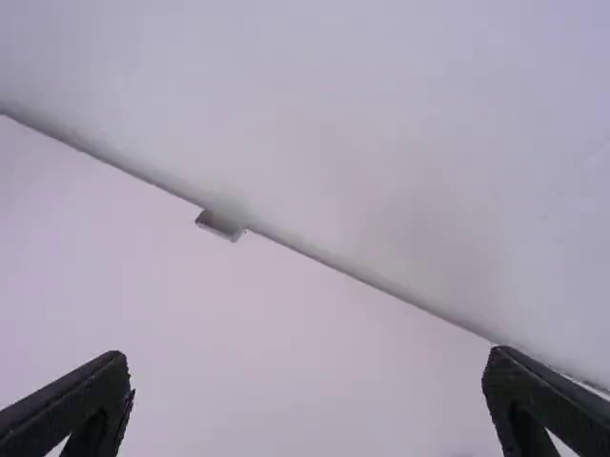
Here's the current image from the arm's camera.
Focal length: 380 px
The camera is 40.9 cm above the table.
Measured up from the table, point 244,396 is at 0.0 cm.
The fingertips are 31.8 cm off the table.
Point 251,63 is 21.7 cm above the table.
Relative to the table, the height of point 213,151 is 8.5 cm.
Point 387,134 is 20.7 cm above the table.
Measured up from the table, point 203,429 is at 0.0 cm.
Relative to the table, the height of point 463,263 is 9.3 cm.
